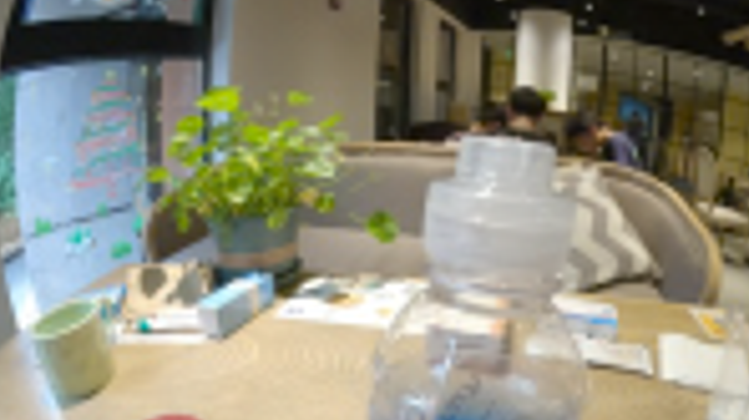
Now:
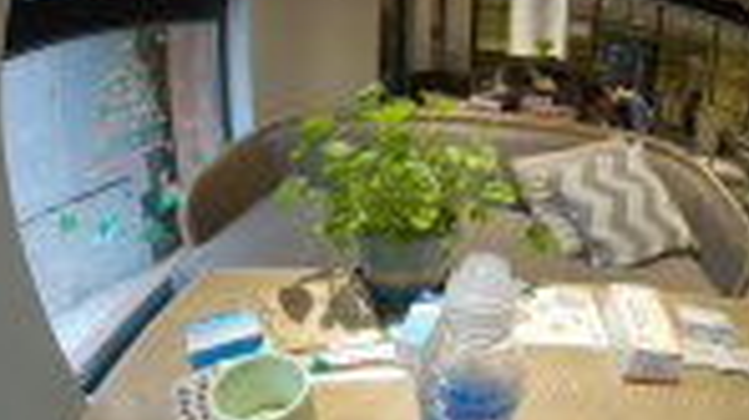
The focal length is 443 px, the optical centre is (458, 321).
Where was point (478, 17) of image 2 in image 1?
[489, 72]
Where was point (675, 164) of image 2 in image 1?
[639, 189]
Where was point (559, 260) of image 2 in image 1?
hidden
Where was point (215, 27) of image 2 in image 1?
[199, 64]
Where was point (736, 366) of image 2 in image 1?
[607, 361]
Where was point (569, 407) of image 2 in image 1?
[338, 380]
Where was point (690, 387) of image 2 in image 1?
hidden
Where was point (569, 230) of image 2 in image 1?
hidden
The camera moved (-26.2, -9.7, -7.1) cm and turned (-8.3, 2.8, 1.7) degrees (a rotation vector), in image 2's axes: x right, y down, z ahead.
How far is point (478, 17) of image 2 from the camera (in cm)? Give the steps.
In image 1: (489, 72)
Lens distortion: too large to triangulate
Depth ≈ 508.4 cm
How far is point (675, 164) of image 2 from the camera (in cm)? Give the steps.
In image 1: (639, 189)
Lens distortion: too large to triangulate
Depth ≈ 139.3 cm
